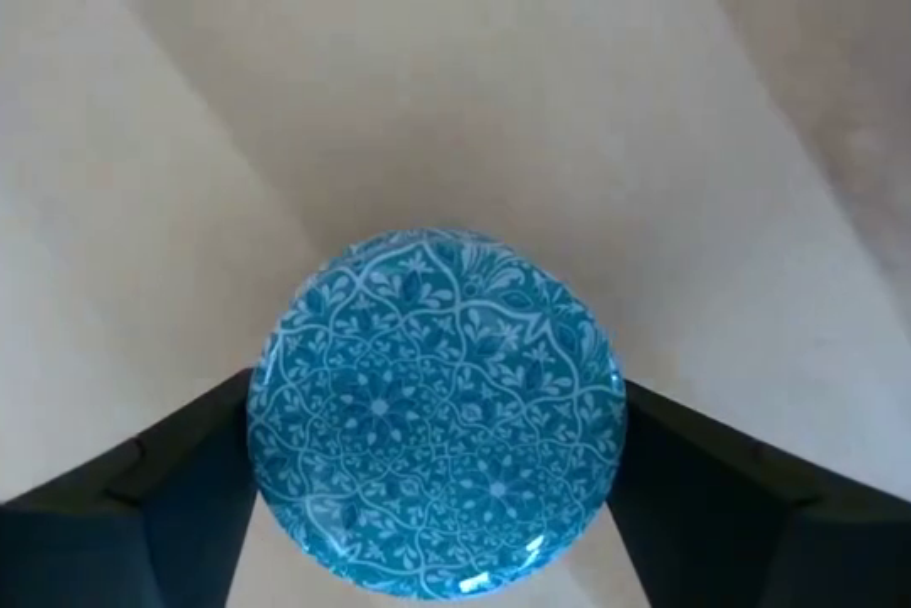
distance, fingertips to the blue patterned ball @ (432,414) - 24 mm
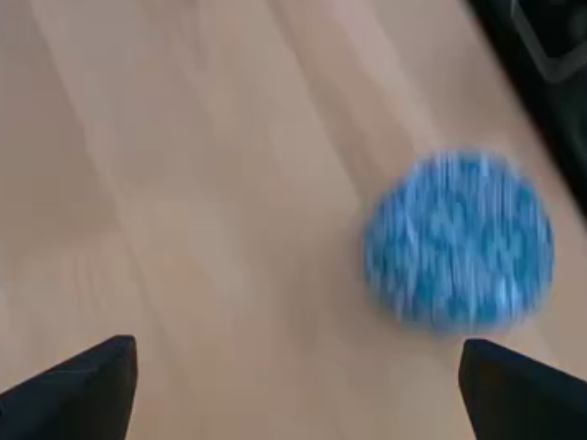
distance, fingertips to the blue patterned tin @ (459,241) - 91 mm
